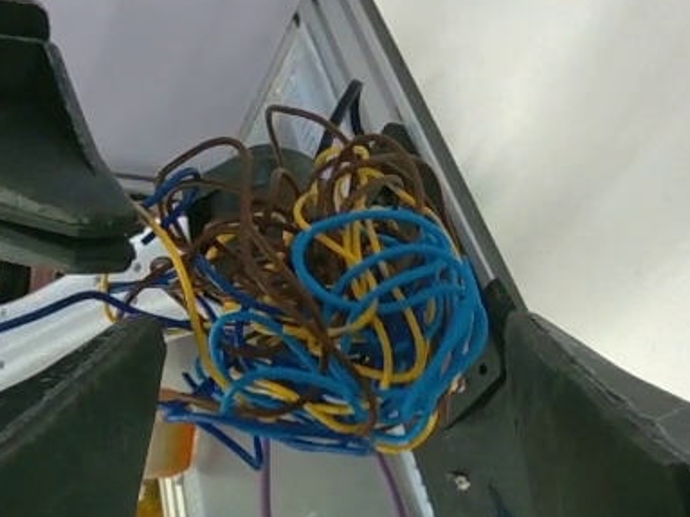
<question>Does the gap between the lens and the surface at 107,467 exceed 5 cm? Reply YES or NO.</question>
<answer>YES.</answer>
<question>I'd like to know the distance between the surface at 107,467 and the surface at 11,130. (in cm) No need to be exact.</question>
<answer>About 9 cm.</answer>
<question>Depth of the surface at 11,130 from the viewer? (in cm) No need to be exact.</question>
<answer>About 18 cm.</answer>
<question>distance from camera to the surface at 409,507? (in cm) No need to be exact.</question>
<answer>About 48 cm.</answer>
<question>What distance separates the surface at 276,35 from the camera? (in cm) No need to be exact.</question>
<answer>About 71 cm.</answer>
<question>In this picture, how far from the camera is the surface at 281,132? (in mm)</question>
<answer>About 690 mm.</answer>
